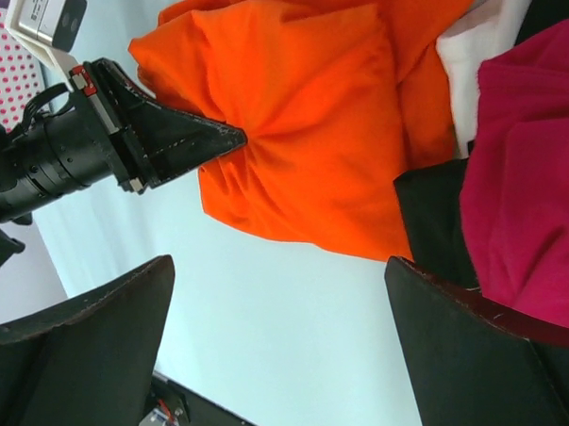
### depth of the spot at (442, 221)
8.2 in

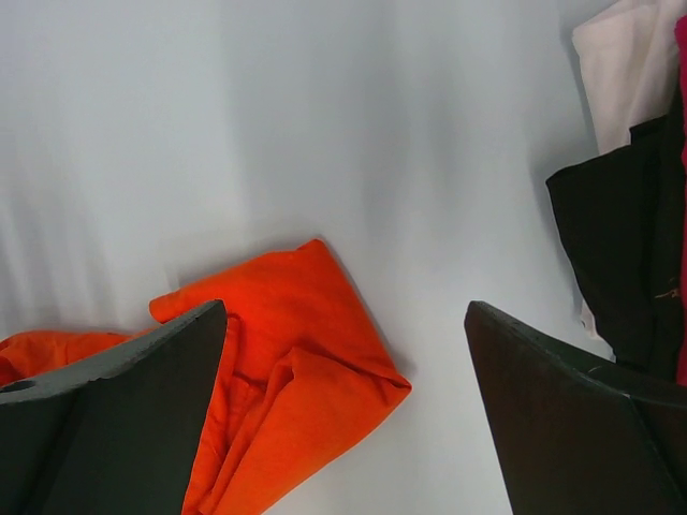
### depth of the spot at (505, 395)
4.5 in

